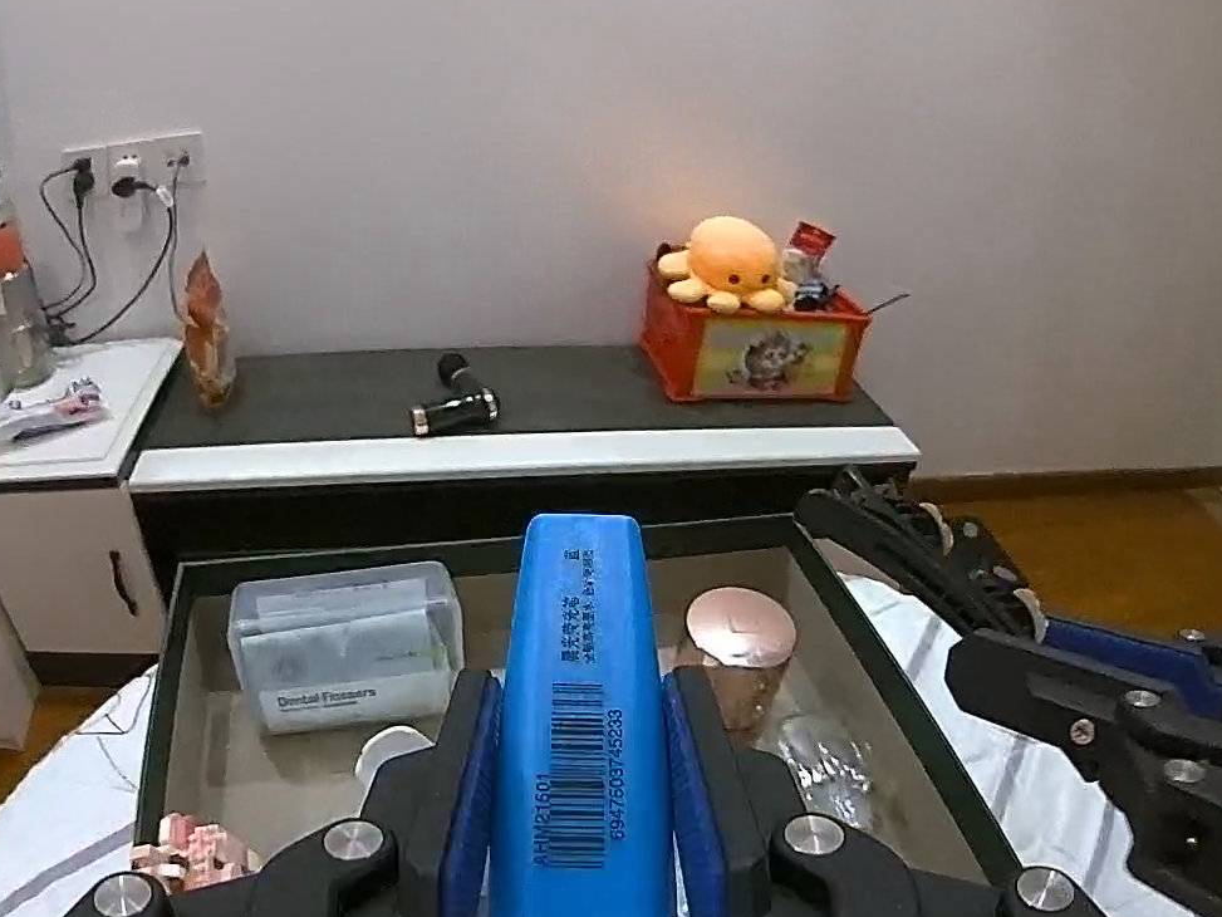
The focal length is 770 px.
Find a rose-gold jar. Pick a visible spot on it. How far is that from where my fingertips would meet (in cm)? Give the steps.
Where the fingertips would meet: at (572, 694), depth ~ 13.1 cm
Rose-gold jar: at (734, 631), depth ~ 29.6 cm
Forward = object depth - fingertip depth = 29.6 - 13.1 = 16.5 cm
Right of the fingertips ~ 6.3 cm
Down from the fingertips ~ 1.9 cm
Total distance = sqrt(forward**2 + right**2 + down**2) = sqrt(16.5**2 + 6.3**2 + 1.9**2) = 17.8 cm
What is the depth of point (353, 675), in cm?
28.6
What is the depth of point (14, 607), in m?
0.982
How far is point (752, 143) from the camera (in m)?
1.198
